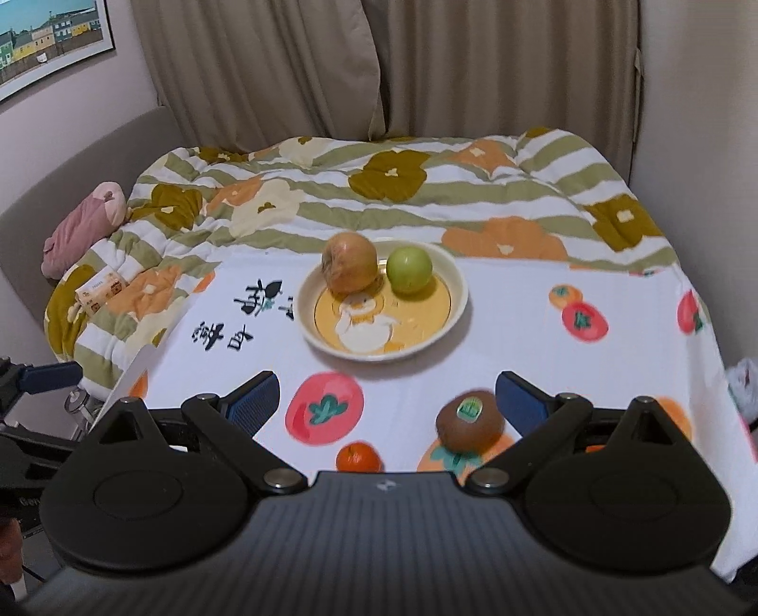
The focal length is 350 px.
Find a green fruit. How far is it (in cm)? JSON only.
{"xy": [409, 268], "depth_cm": 40.7}
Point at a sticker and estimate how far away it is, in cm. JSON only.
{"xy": [470, 421], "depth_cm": 26.9}
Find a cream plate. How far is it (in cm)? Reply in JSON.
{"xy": [455, 303], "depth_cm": 39.5}
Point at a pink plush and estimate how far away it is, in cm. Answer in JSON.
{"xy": [85, 223], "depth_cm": 84.9}
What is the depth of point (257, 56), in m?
1.18
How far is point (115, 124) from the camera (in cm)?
112.0
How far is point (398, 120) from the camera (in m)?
1.28
